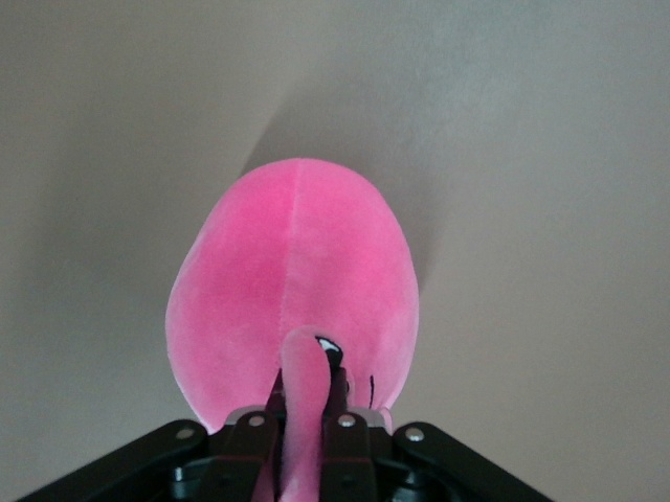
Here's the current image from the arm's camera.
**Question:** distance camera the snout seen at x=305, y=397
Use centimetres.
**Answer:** Relative to the camera, the snout seen at x=305, y=397 sits at a depth of 12.9cm.

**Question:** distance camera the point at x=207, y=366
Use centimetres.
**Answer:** Relative to the camera, the point at x=207, y=366 sits at a depth of 17.0cm.

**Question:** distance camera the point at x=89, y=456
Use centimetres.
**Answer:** Relative to the camera, the point at x=89, y=456 sits at a depth of 37.5cm.

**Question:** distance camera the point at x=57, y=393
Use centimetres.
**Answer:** Relative to the camera, the point at x=57, y=393 sits at a depth of 36.5cm.

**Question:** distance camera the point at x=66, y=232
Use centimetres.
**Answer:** Relative to the camera, the point at x=66, y=232 sits at a depth of 31.4cm.

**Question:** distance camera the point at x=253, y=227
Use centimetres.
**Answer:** Relative to the camera, the point at x=253, y=227 sits at a depth of 18.3cm.

